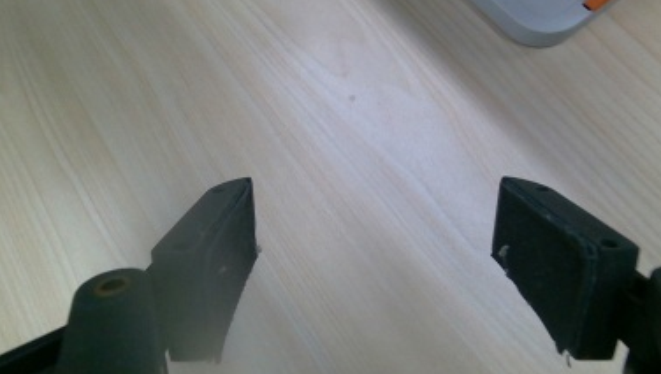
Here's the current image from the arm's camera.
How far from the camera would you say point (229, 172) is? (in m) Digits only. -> 0.204
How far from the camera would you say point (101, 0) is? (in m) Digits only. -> 0.245
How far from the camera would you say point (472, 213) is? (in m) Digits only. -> 0.182
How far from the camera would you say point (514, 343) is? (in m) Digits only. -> 0.166
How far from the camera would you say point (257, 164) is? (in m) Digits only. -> 0.203
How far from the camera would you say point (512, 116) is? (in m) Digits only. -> 0.190
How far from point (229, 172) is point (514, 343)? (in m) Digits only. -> 0.159
